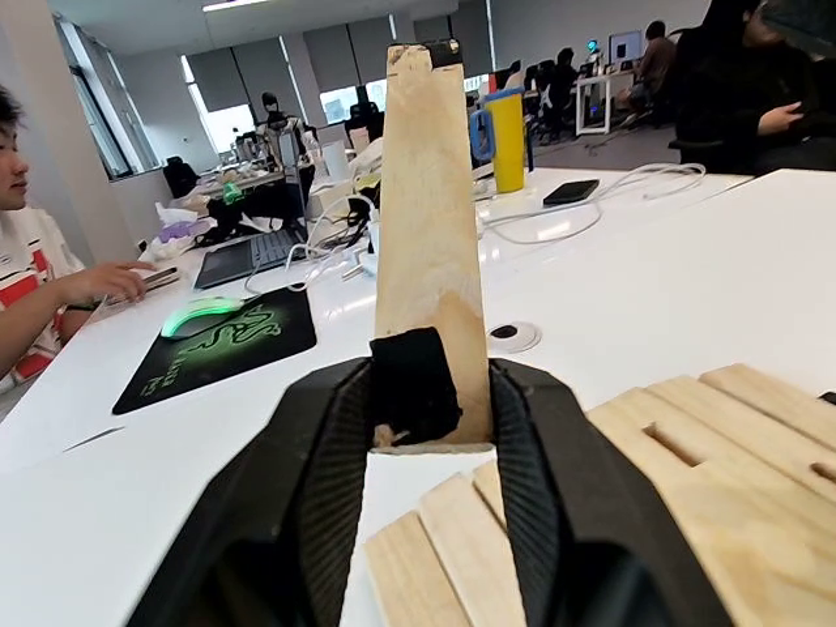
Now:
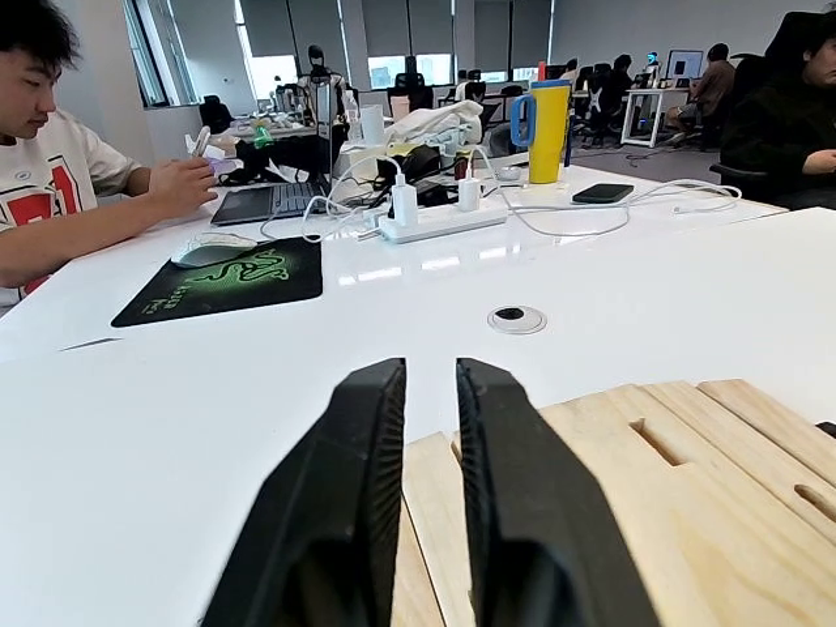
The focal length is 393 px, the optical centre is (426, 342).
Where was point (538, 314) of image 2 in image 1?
[532, 328]
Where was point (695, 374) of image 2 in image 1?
[694, 366]
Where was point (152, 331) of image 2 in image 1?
[153, 412]
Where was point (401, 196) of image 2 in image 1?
[378, 231]
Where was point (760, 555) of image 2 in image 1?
[792, 546]
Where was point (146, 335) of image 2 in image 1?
[148, 417]
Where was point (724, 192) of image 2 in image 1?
[687, 171]
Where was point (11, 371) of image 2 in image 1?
[24, 477]
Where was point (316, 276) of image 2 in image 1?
[308, 325]
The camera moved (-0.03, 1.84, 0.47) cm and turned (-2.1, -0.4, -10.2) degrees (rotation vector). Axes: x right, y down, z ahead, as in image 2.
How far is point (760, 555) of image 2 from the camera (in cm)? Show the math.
Same point in image 1: (792, 546)
Lens distortion: small
Without the rotation = (792, 546) rotated by (2.1, 0.4, 10.2) degrees = (749, 590)
Disparity in y = 590 - 555 = 35 px
Pixels from centre = 590 - 342 = 248 px
Depth = (focal length * move down - pixels from centre * move ahead) / disparity = (393 * 1.84 - 248 * 0.47) / 35 = (723.12 - 116.56) / 35 = 606.56 / 35 = 17.3 cm
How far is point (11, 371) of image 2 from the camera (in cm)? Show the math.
Same point in image 1: (24, 477)
Lens distortion: small
Without the rotation = (24, 477) rotated by (2.1, 0.4, 10.2) degrees = (17, 389)
Disparity in y = 389 - 371 = 18 px
Pixels from centre = 389 - 342 = 47 px
Depth = (focal length * move down - pixels from centre * move ahead) / disparity = (393 * 1.84 - 47 * 0.47) / 18 = (723.12 - 22.09) / 18 = 701.03 / 18 = 38.9 cm
